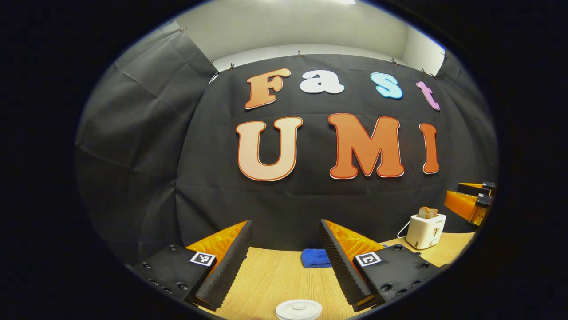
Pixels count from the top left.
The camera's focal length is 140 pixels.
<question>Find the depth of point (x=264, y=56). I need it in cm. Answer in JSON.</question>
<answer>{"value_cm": 77.9}</answer>
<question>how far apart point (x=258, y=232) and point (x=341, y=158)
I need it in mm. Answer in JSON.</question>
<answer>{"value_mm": 538}</answer>
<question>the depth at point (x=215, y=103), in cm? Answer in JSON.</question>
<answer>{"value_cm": 73.3}</answer>
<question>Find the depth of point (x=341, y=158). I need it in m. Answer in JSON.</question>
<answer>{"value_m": 0.564}</answer>
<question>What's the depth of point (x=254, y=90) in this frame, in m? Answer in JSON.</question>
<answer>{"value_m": 0.712}</answer>
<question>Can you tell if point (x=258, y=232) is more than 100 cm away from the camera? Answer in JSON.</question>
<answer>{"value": false}</answer>
